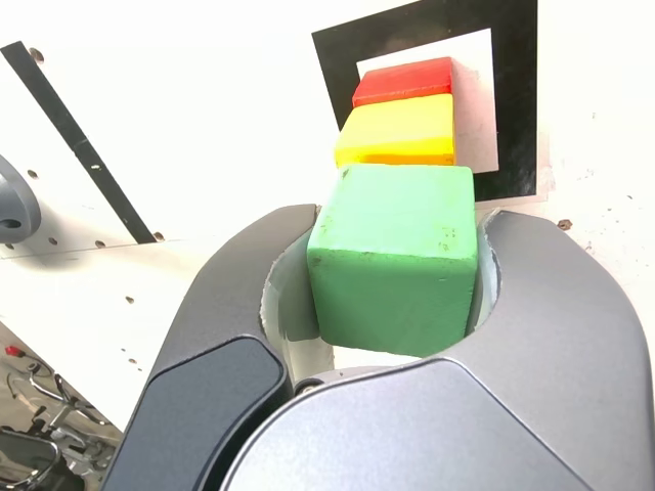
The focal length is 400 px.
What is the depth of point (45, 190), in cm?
30.7
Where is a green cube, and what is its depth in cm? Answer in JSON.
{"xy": [392, 250], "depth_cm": 9.2}
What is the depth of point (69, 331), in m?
0.444
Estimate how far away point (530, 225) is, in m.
0.092
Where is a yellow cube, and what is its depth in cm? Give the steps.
Position in the image: (405, 130)
Edge pixels: (342, 130), (453, 129)
Apparent span = √((453 − 342)² + (130 − 129)²) = 111 px
Real span ≈ 4.0 cm
Distance from the camera = focal length × real span ÷ apparent span = 400 × 4.0 ÷ 111 = 14.4 cm
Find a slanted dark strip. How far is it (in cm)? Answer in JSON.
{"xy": [105, 178], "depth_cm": 28.3}
